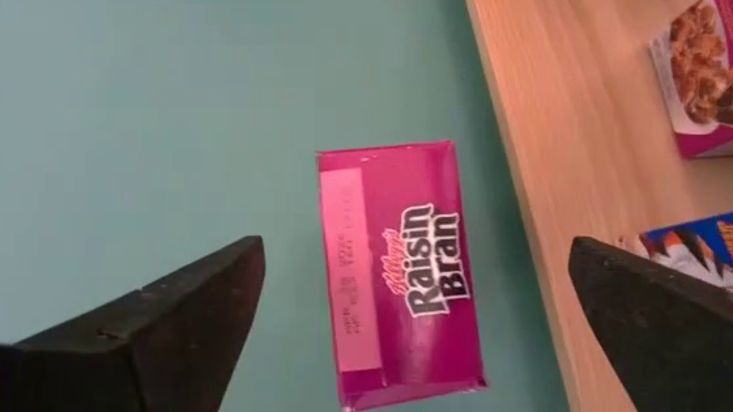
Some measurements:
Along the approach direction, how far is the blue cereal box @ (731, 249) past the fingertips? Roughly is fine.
3 centimeters
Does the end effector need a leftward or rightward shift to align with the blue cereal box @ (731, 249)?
right
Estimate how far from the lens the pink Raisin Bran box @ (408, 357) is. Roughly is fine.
11 centimeters
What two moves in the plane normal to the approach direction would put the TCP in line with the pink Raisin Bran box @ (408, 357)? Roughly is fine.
left: 0 centimeters, down: 2 centimeters
